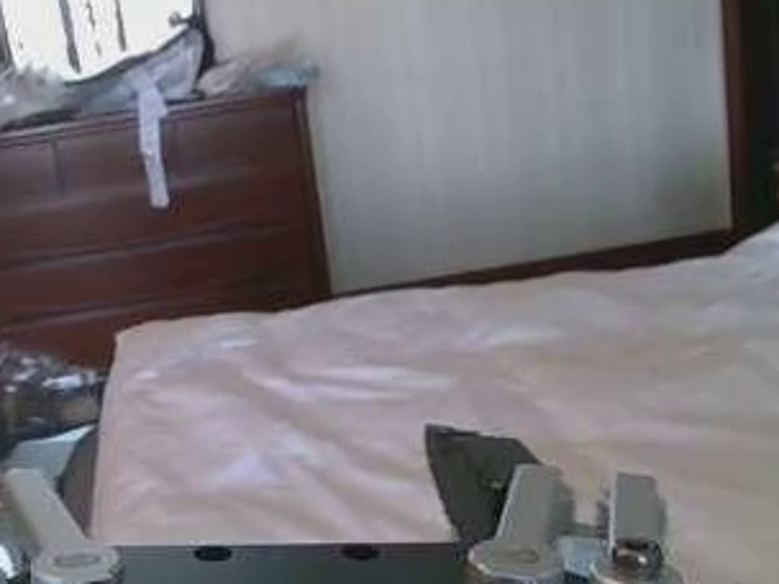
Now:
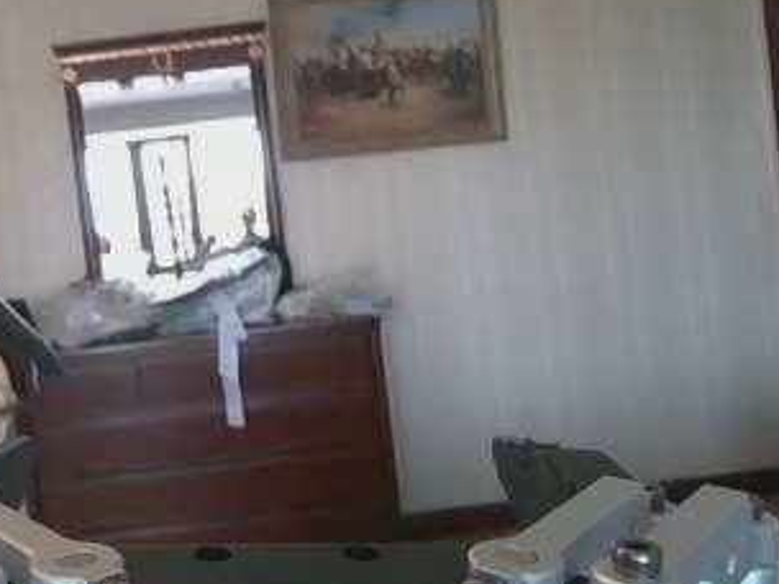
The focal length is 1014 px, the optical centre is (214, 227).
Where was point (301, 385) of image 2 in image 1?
[226, 161]
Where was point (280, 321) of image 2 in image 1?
[203, 96]
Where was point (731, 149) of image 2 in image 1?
out of view
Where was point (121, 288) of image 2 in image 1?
[35, 71]
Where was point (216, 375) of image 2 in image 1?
[138, 154]
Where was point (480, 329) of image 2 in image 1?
[409, 104]
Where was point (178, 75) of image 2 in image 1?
out of view
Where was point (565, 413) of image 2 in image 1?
[494, 187]
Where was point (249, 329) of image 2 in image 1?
[171, 105]
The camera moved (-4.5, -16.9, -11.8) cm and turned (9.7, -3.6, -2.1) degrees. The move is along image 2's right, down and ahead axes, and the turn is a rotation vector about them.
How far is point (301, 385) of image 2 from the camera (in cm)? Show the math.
Match in image 1: (226, 161)
Lens distortion: small
Corrected for the turn = (226, 161) rotated by (-9.7, 3.6, 2.1) degrees = (289, 335)
Disparity in y = 335 - 385 = -50 px
Pixels from centre = 335 - 227 = 108 px
Depth = (focal length * move down - pixels from centre * move ahead) / disparity = (1014 * (-16.9) - 108 * (-11.8)) / (-50) = (-17136.6 - (-1274.4)) / (-50) = -15862.2 / (-50) = 317.2 cm
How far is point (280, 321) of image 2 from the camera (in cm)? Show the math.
Match in image 1: (203, 96)
Lens distortion: small
Corrected for the turn = (203, 96) rotated by (-9.7, 3.6, 2.1) degrees = (268, 269)
Disparity in y = 269 - 321 = -52 px
Pixels from centre = 269 - 227 = 42 px
Depth = (focal length * move down - pixels from centre * move ahead) / disparity = (1014 * (-16.9) - 42 * (-11.8)) / (-52) = (-17136.6 - (-495.6)) / (-52) = -16641 / (-52) = 320.0 cm
